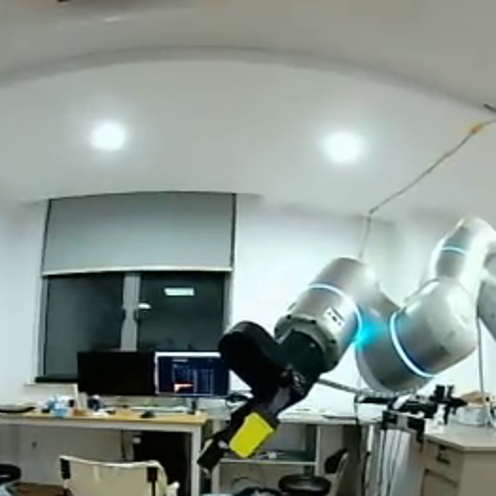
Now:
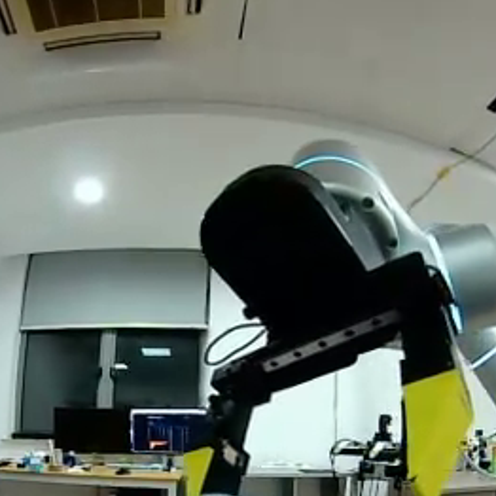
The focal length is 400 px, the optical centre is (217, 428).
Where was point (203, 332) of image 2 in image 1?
[227, 274]
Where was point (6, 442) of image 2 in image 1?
[30, 386]
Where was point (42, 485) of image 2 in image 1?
[66, 429]
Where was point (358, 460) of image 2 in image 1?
[382, 410]
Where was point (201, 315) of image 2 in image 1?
[226, 257]
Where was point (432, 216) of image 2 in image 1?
[463, 170]
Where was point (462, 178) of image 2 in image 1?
[495, 136]
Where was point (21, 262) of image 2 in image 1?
[41, 207]
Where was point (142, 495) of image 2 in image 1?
[167, 437]
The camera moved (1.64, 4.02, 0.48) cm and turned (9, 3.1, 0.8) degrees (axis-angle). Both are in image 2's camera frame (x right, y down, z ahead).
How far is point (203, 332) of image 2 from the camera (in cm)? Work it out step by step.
Same point in image 1: (227, 274)
Lens distortion: too large to triangulate
Estimated depth ≈ 315.0 cm
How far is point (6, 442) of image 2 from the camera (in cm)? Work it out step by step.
Same point in image 1: (30, 386)
Lens distortion: too large to triangulate
Estimated depth ≈ 289.2 cm
